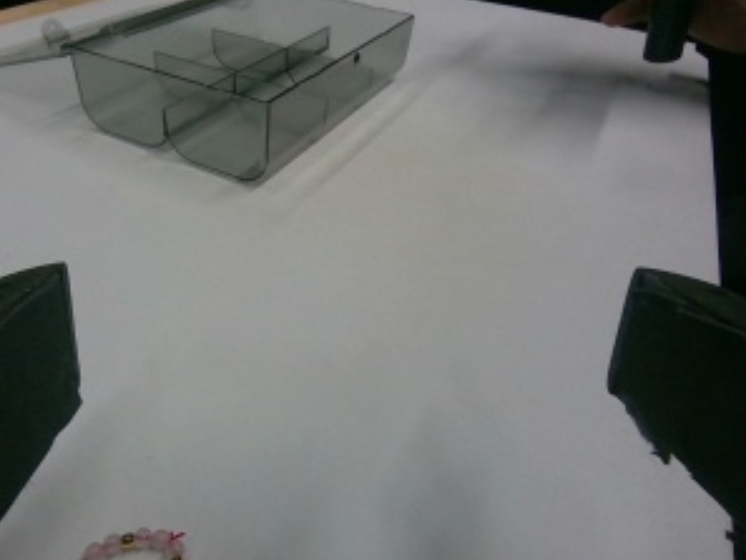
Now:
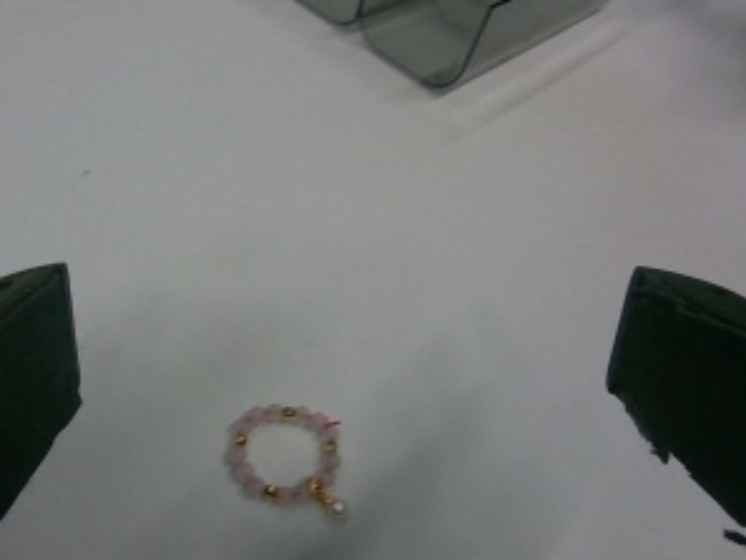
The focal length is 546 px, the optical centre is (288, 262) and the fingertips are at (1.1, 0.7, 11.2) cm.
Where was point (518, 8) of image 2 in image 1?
[299, 97]
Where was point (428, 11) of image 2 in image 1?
[236, 116]
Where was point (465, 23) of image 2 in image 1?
[260, 120]
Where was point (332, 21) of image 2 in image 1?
[147, 145]
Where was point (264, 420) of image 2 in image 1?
[104, 555]
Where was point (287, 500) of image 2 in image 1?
out of view
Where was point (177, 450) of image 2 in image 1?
out of view
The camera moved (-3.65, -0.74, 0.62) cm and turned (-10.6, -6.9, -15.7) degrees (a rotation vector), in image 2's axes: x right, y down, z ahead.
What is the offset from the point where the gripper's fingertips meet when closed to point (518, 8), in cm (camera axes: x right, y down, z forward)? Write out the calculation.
Match in image 1: (299, 97)
Lens distortion: small
Corrected for the turn = (299, 97) rotated by (10.6, 6.9, 15.7) degrees = (431, -4)
Shift in x = 431 - 518 = -87 px
Pixels from centre = 431 - 288 = 143 px
Depth = (focal length · move right - pixels from centre · move ahead) / shift = (546 · (-3.65) - 143 · 0.62) / (-87) = (-1992.9 - 88.66) / (-87) = -2081.56 / (-87) = 23.9 cm
Right of the camera ≈ 10.2 cm
Down from the camera ≈ -11.2 cm
Offset = (right, down, depth) - fingertips = (10.2, -11.2, 23.9) - (1.1, 0.7, 11.2) = (9.1, -11.9, 12.7) cm
Would closing now pinch that exact spot? no
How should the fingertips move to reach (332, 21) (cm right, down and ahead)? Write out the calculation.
Match in image 1: (147, 145)
Lens distortion: small
Corrected for the turn = (147, 145) rotated by (10.6, 6.9, 15.7) degrees = (260, 11)
Shift in x = 260 - 332 = -72 px
Pixels from centre = 260 - 288 = -28 px
Depth = (focal length · move right - pixels from centre · move ahead) / shift = (546 · (-3.65) - (-28) · 0.62) / (-72) = (-1992.9 - (-17.36)) / (-72) = -1975.54 / (-72) = 27.4 cm
Right of the camera = (x - centre x) · depth / focal length = (332 - 288) · 27.4 / 546 = 2.2 cm
Down from the camera = (y - centre y) · depth / focal length = (21 - 262) · 27.4 / 546 = -12.1 cm
Offset = (right, down, depth) - fingertips = (2.2, -12.1, 27.4) - (1.1, 0.7, 11.2) = (1.1, -12.8, 16.2) cm
Would closing now pinch that exact spot? no
